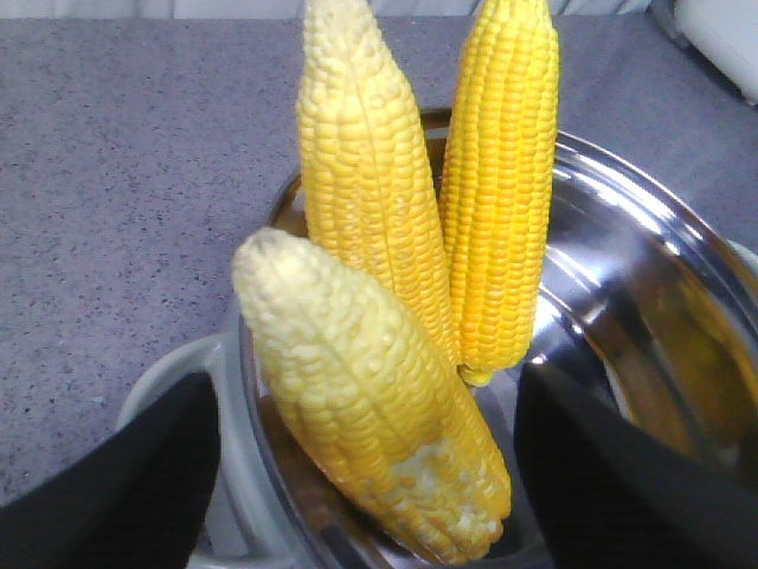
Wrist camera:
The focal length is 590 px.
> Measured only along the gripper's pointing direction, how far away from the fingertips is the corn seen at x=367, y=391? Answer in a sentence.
In the gripper's forward direction, the gap from the tips to the corn seen at x=367, y=391 measures 0.017 m.
